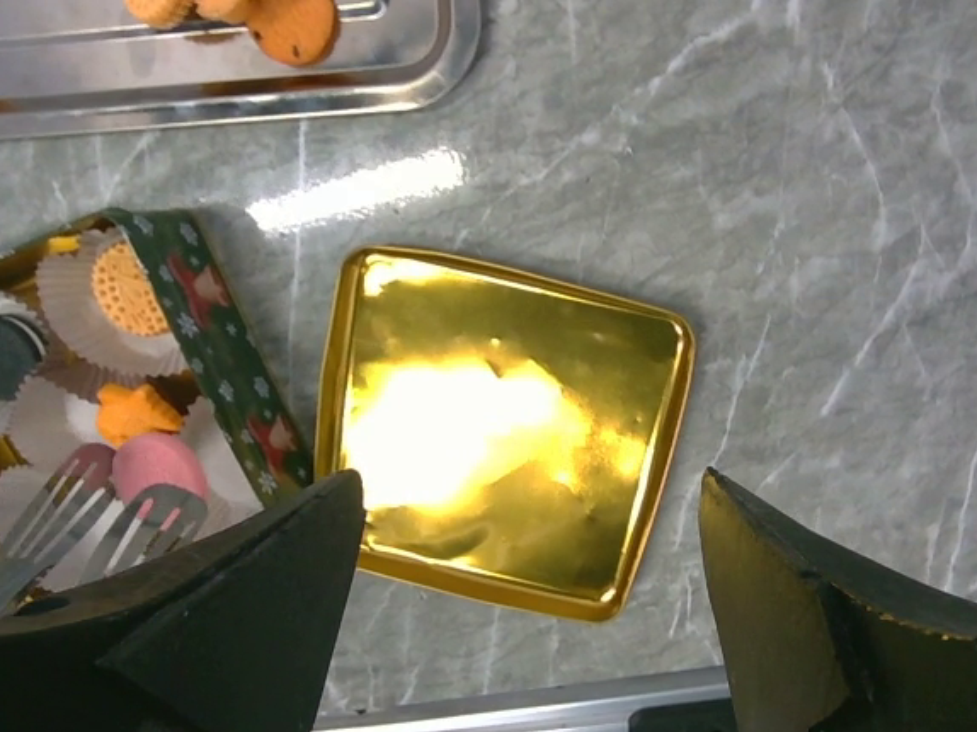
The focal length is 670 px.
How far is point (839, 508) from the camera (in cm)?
34.5
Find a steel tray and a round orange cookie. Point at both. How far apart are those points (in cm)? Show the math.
Steel tray: pixel (79, 68), depth ≈ 31.7 cm
Round orange cookie: pixel (293, 33), depth ≈ 29.3 cm
Difference across the image ≈ 11.2 cm
Depth difference = 31.7 - 29.3 = 2.4 cm
Total distance = √(difference across the image² + depth difference²) = √(11.2² + 2.4²) = 11.5 cm
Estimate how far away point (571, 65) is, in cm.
29.6
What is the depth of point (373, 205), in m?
0.323
